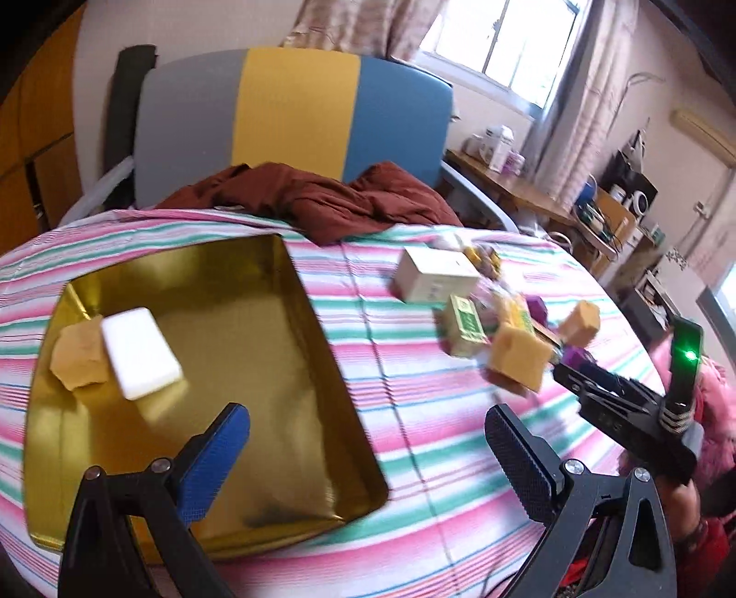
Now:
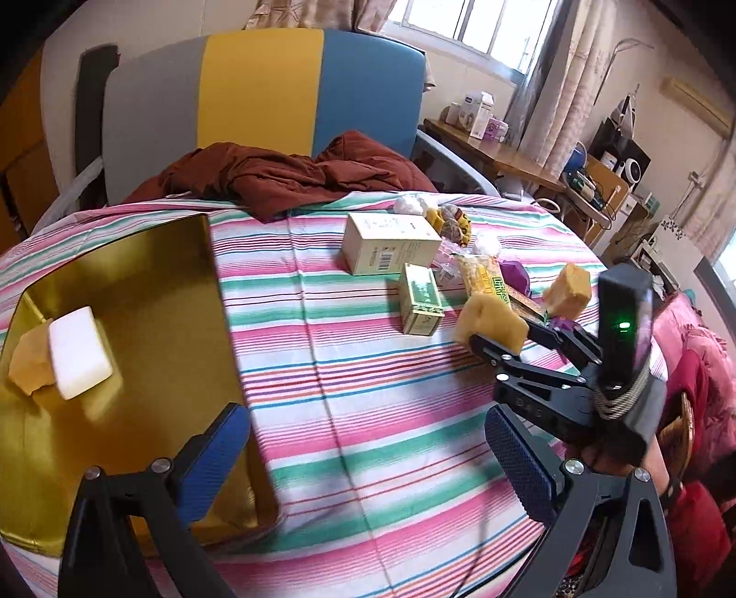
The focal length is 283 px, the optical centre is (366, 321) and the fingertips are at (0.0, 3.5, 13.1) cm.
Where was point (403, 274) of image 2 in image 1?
[448, 305]
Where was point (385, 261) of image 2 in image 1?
[434, 292]
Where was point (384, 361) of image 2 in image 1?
[438, 378]
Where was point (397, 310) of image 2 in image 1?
[444, 335]
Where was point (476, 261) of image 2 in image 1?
[509, 296]
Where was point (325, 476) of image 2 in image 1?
[400, 471]
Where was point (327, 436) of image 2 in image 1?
[399, 439]
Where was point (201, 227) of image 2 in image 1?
[271, 246]
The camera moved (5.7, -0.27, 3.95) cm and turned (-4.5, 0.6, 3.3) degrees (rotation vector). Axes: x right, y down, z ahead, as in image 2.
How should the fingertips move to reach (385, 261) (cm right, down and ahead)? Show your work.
In image 1: (434, 292)
Lens distortion: small
Corrected for the turn = (434, 292) rotated by (4.5, -0.6, -3.3) degrees = (429, 266)
Disparity in x = 429 - 385 = 44 px
Pixels from centre = 429 - 366 = 63 px
Depth = (focal length * move right - pixels from centre * move ahead) / disparity = (283 * 5.7 - 63 * 3.95) / 44 = (1613.1 - 248.85) / 44 = 1364.25 / 44 = 31.0 cm
Right of the camera ≈ 2.1 cm
Down from the camera ≈ -6.7 cm
Offset = (right, down, depth) - fingertips = (2.1, -6.7, 31.0) - (0.0, 3.5, 13.1) = (2.1, -10.2, 17.9) cm
Is that point where the fingertips would close? no
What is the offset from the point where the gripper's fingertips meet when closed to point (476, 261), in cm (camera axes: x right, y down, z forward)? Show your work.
In image 1: (509, 296)
Lens distortion: too large to triangulate
Estimated depth ≈ 29.7 cm
Right of the camera ≈ 12.4 cm
Down from the camera ≈ -6.8 cm
Offset = (right, down, depth) - fingertips = (12.4, -6.8, 29.7) - (0.0, 3.5, 13.1) = (12.4, -10.3, 16.6) cm
Is that point where the fingertips would close? no
